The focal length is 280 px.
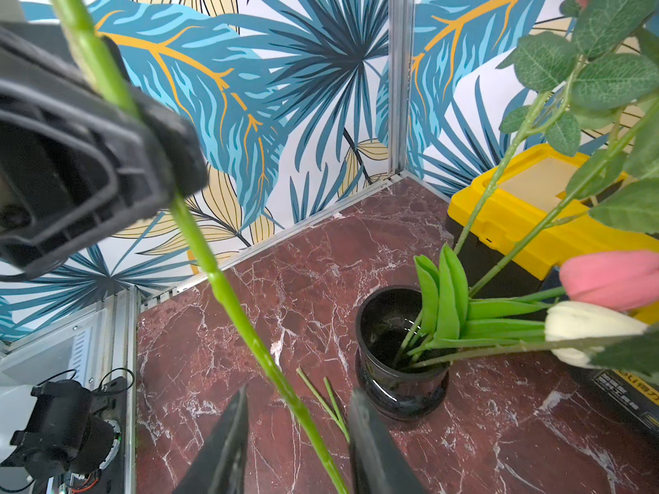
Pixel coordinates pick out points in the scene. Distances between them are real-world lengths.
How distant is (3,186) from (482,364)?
503 mm

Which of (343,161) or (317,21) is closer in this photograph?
(317,21)

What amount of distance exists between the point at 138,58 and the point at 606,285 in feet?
1.909

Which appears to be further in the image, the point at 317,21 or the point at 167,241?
the point at 167,241

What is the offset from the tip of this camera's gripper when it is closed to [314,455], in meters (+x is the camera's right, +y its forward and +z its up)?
(-0.011, 0.278, -0.209)

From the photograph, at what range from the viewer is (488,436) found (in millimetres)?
373

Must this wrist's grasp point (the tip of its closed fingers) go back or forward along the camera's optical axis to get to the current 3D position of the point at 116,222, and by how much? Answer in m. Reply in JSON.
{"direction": "back", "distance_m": 0.028}

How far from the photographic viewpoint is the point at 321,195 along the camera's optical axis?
2.425 ft

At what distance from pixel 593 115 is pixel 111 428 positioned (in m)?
0.648

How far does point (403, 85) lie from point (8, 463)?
0.854 metres

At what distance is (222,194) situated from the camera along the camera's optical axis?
0.592 metres

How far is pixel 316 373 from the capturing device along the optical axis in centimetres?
44.2

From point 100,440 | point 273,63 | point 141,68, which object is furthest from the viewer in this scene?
point 273,63

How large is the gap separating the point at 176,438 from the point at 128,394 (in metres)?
0.129

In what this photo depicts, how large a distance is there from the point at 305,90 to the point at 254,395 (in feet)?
1.764

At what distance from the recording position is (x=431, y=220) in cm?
62.2

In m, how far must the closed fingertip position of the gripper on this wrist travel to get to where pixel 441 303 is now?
0.168

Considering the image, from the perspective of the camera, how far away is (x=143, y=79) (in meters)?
0.410

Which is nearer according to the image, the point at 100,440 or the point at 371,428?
the point at 371,428

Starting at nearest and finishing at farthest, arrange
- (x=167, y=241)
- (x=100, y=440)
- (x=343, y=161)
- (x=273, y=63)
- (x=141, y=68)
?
(x=100, y=440), (x=141, y=68), (x=273, y=63), (x=167, y=241), (x=343, y=161)

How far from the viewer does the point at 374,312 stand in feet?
1.032

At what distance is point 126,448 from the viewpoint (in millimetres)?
392

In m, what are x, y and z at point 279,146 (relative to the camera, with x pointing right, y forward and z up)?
(-0.113, 0.600, 0.206)

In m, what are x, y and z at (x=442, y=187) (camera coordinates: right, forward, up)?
(0.263, 0.697, 0.133)

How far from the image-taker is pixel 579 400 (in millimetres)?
390

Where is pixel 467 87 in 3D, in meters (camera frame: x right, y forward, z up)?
(0.246, 0.535, 0.272)

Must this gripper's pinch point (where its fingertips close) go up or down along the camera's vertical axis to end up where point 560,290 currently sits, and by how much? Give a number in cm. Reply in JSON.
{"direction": "up", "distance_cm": 2.2}
